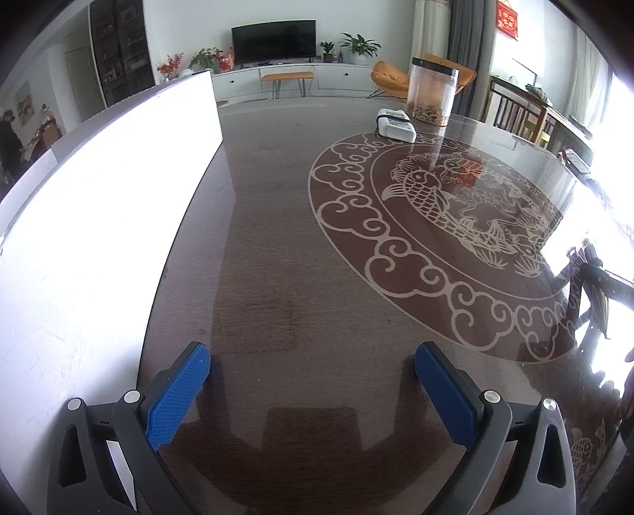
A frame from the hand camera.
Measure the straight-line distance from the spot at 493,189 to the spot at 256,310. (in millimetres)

~281 mm.

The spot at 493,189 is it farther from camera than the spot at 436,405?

Yes.

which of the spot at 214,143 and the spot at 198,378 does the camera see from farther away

The spot at 214,143.

